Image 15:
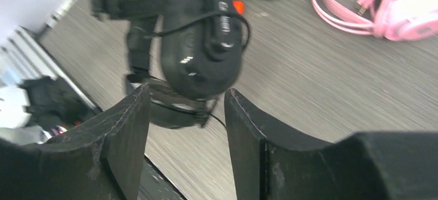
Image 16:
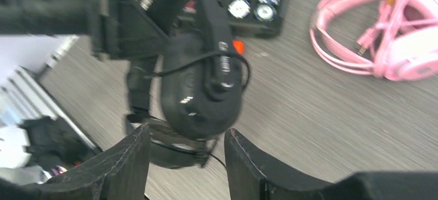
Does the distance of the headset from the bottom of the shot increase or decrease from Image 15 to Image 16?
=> Decrease
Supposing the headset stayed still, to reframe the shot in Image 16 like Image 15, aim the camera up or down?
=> Down
